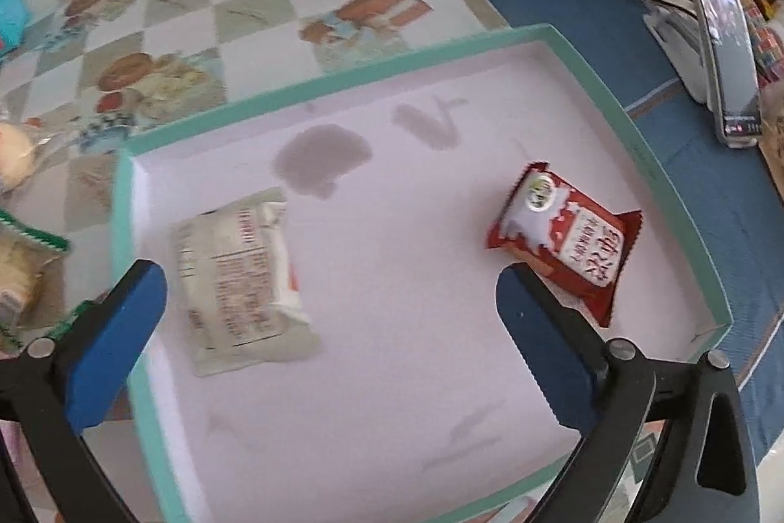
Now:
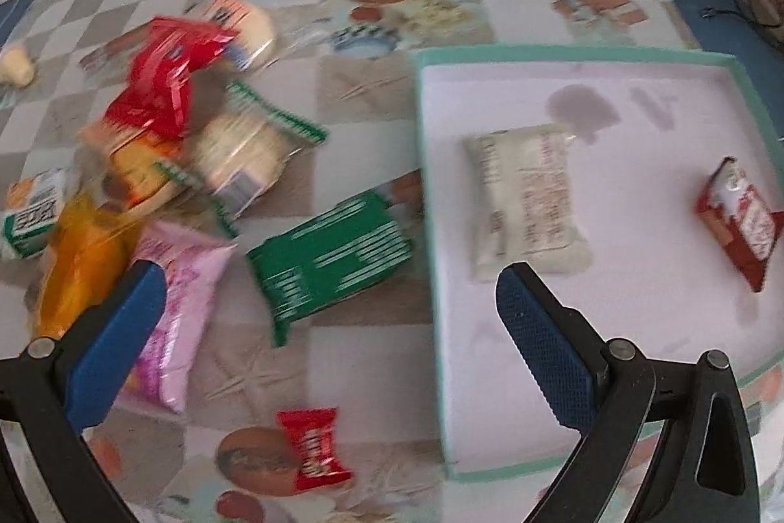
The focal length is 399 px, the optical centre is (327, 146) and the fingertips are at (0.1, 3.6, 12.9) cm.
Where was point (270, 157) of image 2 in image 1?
[23, 276]
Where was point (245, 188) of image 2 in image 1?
[10, 307]
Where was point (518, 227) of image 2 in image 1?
[216, 321]
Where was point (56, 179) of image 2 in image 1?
out of view
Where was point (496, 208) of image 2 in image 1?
[191, 305]
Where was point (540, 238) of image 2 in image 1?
[245, 329]
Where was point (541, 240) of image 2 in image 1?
[249, 331]
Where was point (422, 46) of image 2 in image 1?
[150, 128]
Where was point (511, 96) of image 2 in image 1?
[236, 161]
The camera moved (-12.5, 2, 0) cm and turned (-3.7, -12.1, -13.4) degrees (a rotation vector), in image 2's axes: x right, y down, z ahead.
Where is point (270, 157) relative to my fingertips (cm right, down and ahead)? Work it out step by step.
Match in image 1: (23, 276)
Lens distortion: too large to triangulate
Depth ~ 22.2 cm
Right of the camera = (x - centre x) * depth / focal length = (270 - 327) * 22.2 / 399 = -3.2 cm
Down from the camera = (y - centre y) * depth / focal length = (157 - 146) * 22.2 / 399 = 0.6 cm
Offset = (right, down, depth) - fingertips = (-3.2, 0.6, 22.2) - (0.1, 3.6, 12.9) = (-3.3, -3.0, 9.3) cm
Would the fingertips close on that exact spot? no
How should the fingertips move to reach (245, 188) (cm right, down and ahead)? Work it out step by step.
Match in image 1: (10, 307)
Lens distortion: too large to triangulate
Depth ~ 21.3 cm
Right of the camera = (x - centre x) * depth / focal length = (245 - 327) * 21.3 / 399 = -4.4 cm
Down from the camera = (y - centre y) * depth / focal length = (188 - 146) * 21.3 / 399 = 2.2 cm
Offset = (right, down, depth) - fingertips = (-4.4, 2.2, 21.3) - (0.1, 3.6, 12.9) = (-4.5, -1.4, 8.4) cm
Would the fingertips close on that exact spot? no
